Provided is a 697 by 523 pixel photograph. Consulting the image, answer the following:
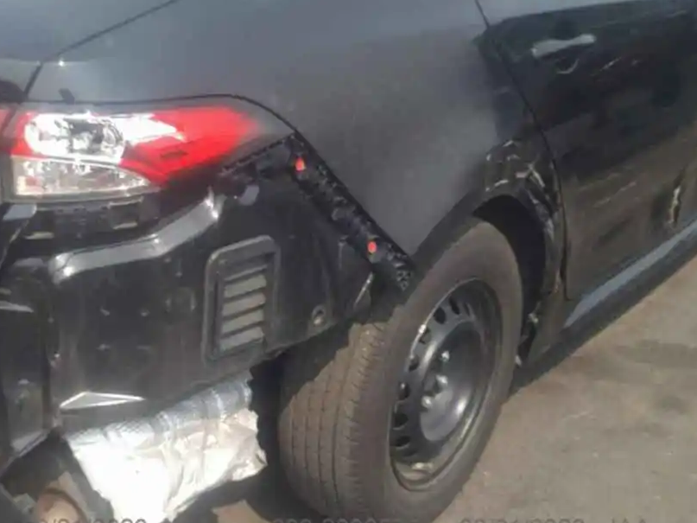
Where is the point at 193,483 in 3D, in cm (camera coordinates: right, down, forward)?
(-30, 42, 251)

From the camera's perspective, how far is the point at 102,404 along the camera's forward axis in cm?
221

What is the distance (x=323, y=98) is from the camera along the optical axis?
239cm

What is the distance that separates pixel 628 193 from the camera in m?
3.52

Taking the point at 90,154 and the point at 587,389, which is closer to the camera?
the point at 90,154

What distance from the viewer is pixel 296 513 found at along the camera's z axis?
3.15 metres

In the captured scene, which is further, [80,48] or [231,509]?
[231,509]

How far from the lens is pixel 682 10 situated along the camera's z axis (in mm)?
3545

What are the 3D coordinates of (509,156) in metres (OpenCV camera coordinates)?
(0.34, -0.23, 2.86)

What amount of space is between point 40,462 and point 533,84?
4.45ft

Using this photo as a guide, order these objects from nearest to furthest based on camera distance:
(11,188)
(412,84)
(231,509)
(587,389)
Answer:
1. (11,188)
2. (412,84)
3. (231,509)
4. (587,389)

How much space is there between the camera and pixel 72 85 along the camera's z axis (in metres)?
2.07

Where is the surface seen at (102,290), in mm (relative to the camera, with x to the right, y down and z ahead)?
(-400, 48, 2133)

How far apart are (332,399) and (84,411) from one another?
678 millimetres

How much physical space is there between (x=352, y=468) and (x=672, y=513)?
99cm

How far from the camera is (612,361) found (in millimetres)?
4076

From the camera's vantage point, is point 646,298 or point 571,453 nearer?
point 571,453

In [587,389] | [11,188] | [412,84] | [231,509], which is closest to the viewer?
[11,188]

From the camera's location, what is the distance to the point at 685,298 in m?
4.59

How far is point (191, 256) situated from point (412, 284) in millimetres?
617

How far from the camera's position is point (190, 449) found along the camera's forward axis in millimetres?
2494

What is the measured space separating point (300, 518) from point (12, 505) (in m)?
1.07

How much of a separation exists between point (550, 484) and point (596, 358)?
2.53 ft
